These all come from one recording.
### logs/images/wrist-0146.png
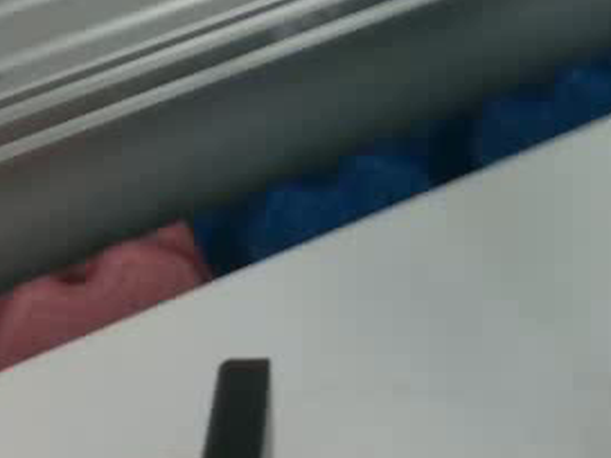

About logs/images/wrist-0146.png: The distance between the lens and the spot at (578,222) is 55 centimeters.
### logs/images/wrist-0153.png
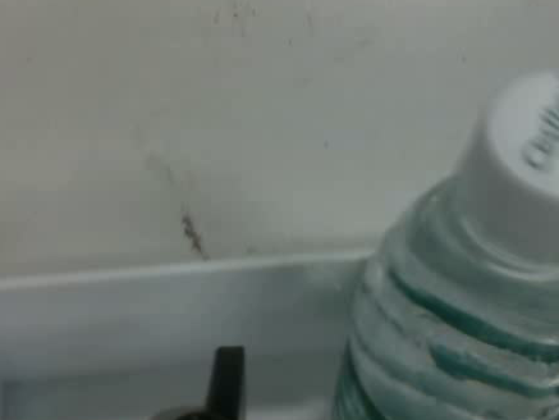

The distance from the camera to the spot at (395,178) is 38 centimeters.
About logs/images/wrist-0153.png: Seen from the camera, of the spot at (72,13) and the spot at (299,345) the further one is the spot at (72,13).
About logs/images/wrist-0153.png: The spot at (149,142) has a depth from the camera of 38 centimeters.
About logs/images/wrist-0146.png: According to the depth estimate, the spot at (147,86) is 55 centimeters from the camera.
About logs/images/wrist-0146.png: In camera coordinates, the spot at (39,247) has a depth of 62 centimeters.
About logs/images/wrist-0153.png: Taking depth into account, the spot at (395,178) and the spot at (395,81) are 6 centimeters apart.
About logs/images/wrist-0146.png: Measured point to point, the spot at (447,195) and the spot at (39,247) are 19 centimeters apart.
